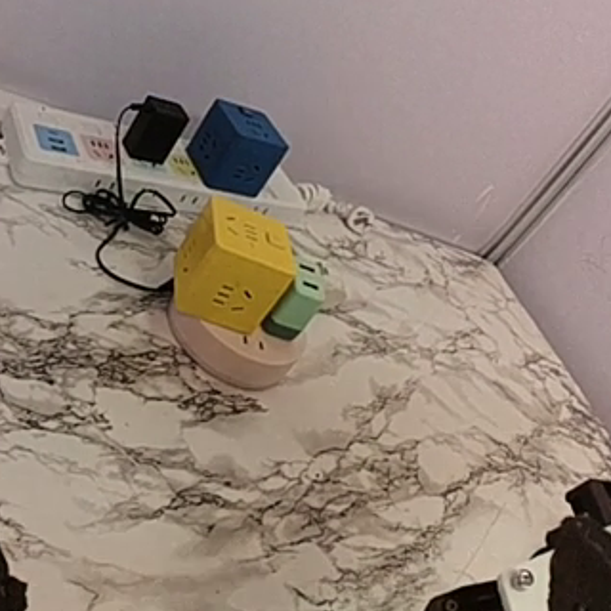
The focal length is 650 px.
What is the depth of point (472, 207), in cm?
91.8
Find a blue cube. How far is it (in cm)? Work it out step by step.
Pixel: (237, 147)
Endpoints: (199, 129), (272, 171)
Span in the image = √((272 - 199)² + (171 - 129)²) = 84 px
Physical span ≈ 7.6 cm
Depth = focal length · physical span / span in the image = 650 · 7.6 / 84 = 58.8 cm
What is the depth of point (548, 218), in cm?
94.8
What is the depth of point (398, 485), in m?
0.45
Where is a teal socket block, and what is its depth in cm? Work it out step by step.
Pixel: (302, 300)
Endpoints: (279, 337), (318, 267)
Span in the image = √((318 - 279)² + (337 - 267)²) = 80 px
Physical span ≈ 5.6 cm
Depth = focal length · physical span / span in the image = 650 · 5.6 / 80 = 45.5 cm
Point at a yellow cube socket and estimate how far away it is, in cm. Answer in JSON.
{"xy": [233, 258], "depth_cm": 39.6}
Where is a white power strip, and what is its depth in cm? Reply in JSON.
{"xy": [60, 151], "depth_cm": 47.2}
